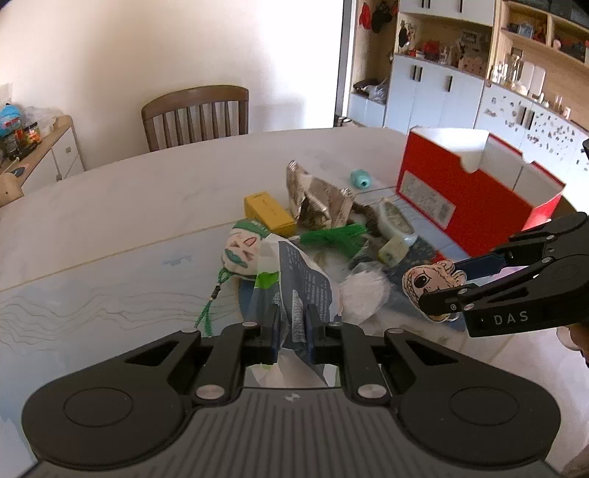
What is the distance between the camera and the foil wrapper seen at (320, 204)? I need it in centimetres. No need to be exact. 30 cm.
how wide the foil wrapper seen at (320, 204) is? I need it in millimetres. 81 mm.
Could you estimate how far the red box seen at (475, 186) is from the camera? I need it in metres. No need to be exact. 0.27 m.
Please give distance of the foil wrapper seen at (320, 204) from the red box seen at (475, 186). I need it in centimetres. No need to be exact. 19 cm.
